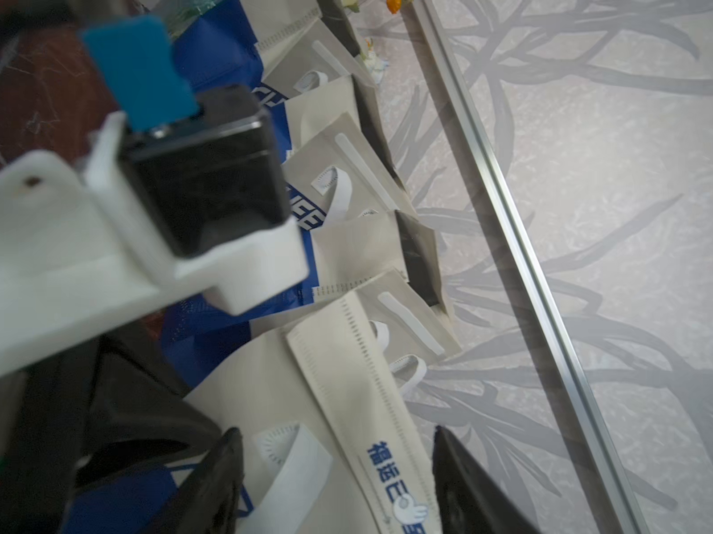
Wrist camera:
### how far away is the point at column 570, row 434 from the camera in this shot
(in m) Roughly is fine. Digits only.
0.49

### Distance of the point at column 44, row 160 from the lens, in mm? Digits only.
59

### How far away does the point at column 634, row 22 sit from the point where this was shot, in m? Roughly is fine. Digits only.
0.47

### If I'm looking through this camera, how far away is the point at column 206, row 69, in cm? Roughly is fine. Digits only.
35

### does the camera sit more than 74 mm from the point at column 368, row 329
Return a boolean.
True

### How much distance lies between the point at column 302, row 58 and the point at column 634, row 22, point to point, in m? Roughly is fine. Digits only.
0.50

